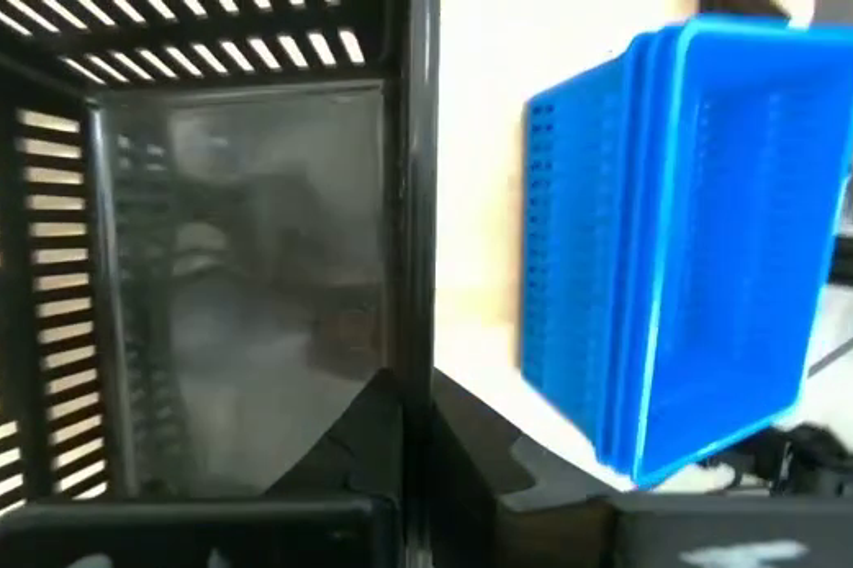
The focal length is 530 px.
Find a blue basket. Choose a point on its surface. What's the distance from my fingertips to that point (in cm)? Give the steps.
Where the fingertips would meet: pixel (404, 393), depth: about 11.0 cm
Blue basket: pixel (636, 280), depth: about 16.8 cm
Forward = object depth - fingertip depth = 16.8 - 11.0 = 5.8 cm
Right of the fingertips: about 7.9 cm
Down from the fingertips: about -2.5 cm
Distance = sqrt(forward^2 + right^2 + down^2) = sqrt(5.8^2 + 7.9^2 + (-2.5)^2) = 10.1 cm
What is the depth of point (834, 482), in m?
0.522
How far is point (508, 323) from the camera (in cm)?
23.7
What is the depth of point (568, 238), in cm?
19.5
